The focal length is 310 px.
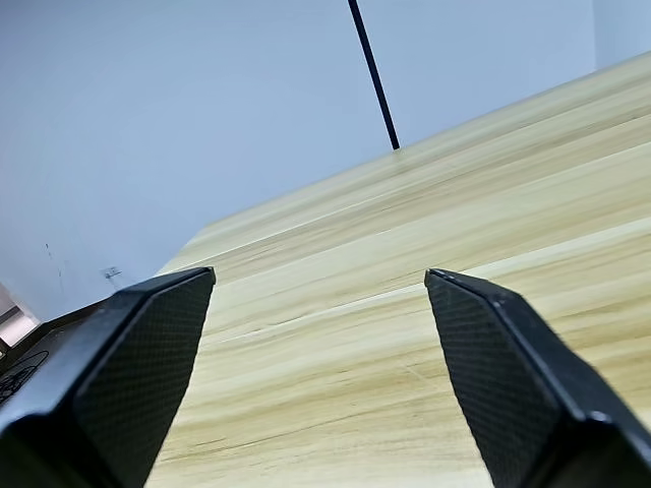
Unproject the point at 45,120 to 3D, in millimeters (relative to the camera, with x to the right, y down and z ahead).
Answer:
(-1095, -544, 1172)

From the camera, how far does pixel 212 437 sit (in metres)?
0.196

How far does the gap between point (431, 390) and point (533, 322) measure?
0.405ft

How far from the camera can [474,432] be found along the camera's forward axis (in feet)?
0.244

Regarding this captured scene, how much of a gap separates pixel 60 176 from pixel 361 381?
165.6 centimetres

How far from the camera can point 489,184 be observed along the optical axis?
0.367 meters

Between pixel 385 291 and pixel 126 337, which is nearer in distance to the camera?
pixel 126 337

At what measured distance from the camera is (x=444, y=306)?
0.090 metres

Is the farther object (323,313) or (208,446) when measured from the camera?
(323,313)

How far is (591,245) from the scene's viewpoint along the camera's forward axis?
0.215 m

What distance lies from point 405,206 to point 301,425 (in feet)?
0.993

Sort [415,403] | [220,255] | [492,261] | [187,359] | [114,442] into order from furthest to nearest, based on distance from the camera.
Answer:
[220,255] > [492,261] > [415,403] > [187,359] > [114,442]

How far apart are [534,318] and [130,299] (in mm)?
84

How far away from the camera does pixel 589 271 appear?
0.643 ft

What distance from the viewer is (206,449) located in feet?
0.623

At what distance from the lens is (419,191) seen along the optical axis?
43.4 centimetres

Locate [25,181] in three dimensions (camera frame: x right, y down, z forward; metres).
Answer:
(-1.322, -0.350, 1.326)

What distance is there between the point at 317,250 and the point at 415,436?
262mm

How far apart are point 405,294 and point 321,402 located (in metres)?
0.106

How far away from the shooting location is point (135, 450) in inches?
2.44

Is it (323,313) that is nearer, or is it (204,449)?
(204,449)

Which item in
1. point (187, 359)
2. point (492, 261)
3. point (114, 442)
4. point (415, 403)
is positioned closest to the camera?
point (114, 442)

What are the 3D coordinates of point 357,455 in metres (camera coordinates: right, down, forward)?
(0.014, 0.097, 0.153)
